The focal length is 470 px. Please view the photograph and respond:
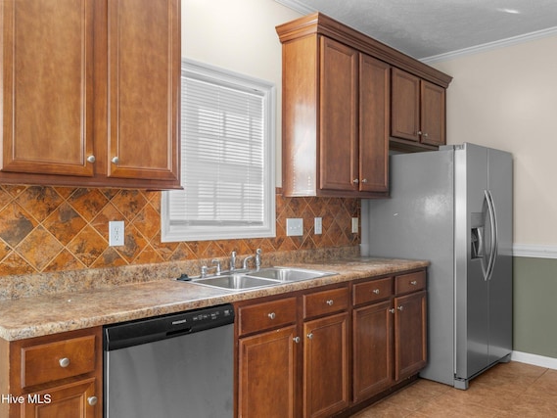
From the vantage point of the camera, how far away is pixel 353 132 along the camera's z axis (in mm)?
3350

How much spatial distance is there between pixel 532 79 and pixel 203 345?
360 centimetres

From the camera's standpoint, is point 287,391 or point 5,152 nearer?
point 5,152

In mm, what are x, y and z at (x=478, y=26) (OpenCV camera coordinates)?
(1616, -1473, 3822)

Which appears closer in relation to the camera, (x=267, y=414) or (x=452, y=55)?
(x=267, y=414)

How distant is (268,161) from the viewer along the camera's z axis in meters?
3.24

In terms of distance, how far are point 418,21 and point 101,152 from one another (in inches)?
109

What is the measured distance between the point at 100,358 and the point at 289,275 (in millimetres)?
1561

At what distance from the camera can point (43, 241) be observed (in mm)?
2129

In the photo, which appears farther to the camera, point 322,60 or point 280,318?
point 322,60

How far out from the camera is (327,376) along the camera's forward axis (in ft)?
8.84

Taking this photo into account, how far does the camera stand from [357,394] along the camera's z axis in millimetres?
2912

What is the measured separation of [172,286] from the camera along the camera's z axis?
7.80 ft

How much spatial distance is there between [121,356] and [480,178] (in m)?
2.89

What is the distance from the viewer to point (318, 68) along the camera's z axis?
3104 mm

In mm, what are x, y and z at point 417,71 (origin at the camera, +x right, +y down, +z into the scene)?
(1177, -1160, 3995)

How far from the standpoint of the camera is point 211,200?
2946 mm

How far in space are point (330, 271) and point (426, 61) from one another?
8.91ft

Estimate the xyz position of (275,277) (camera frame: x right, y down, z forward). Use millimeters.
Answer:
(-19, 445, 3059)

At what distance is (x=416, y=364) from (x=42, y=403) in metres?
2.65

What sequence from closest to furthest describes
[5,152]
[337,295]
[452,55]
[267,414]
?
1. [5,152]
2. [267,414]
3. [337,295]
4. [452,55]

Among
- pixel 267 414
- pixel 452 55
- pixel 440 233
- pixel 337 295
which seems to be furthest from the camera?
pixel 452 55

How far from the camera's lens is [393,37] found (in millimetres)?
4034
